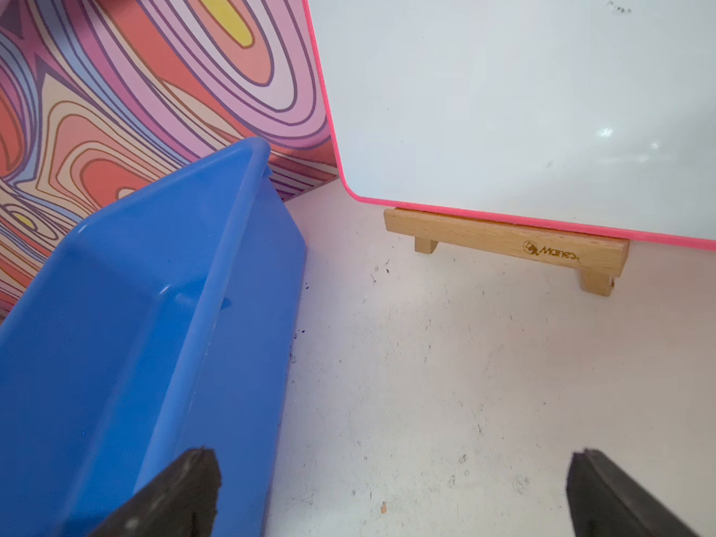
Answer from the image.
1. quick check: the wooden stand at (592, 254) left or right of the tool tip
right
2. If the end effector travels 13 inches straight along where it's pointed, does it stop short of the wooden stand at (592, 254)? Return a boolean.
false
